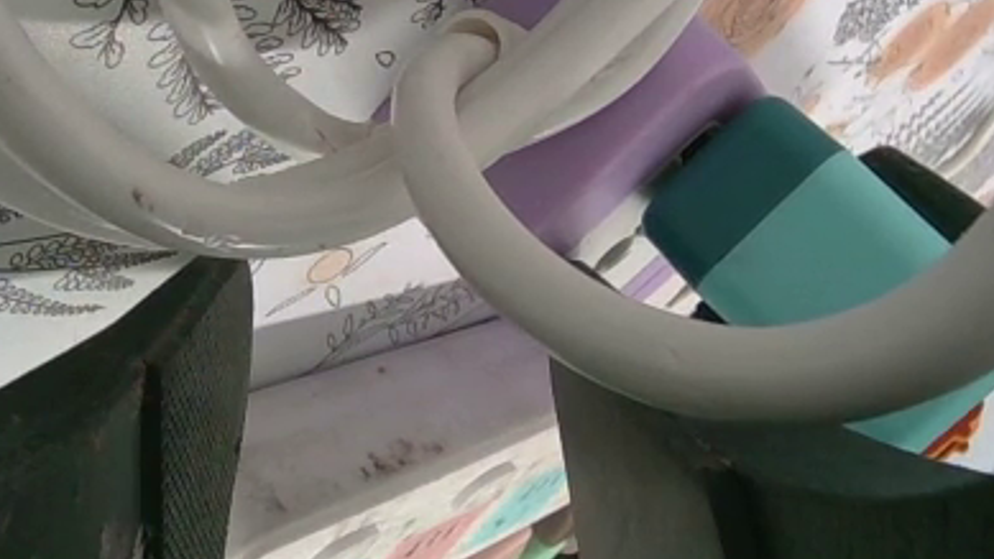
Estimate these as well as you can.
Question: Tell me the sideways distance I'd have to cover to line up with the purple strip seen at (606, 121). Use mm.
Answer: Right 27 mm

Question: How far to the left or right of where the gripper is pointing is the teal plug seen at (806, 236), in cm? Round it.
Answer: Right 5 cm

